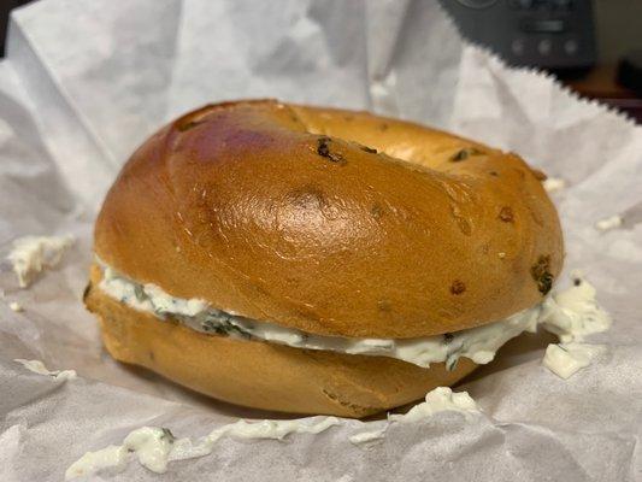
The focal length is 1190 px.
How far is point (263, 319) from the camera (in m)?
0.270
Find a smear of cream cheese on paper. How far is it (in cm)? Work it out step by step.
Pixel: (188, 448)
Opposite edges: (65, 474), (473, 401)
Size in the image = √((473 − 65)² + (474 − 401)²) = 414 px
Actual size ≈ 9.1 cm
Distance = focal length × actual size / size in the image = 1190 × 9.1 / 414 = 26.2 cm
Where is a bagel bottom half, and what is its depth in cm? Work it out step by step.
Pixel: (261, 364)
Opposite edges: (102, 335), (464, 375)
Size in the image = √((464 − 102)² + (375 − 335)²) = 364 px
Actual size ≈ 8.6 cm
Distance = focal length × actual size / size in the image = 1190 × 8.6 / 364 = 28.1 cm
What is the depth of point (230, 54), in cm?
40.2
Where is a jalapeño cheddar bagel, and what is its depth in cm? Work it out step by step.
Pixel: (319, 256)
Opposite edges: (95, 259), (561, 256)
Size in the image = √((561 − 95)² + (259 − 256)²) = 466 px
Actual size ≈ 10.9 cm
Distance = focal length × actual size / size in the image = 1190 × 10.9 / 466 = 27.8 cm
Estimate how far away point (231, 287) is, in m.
0.271
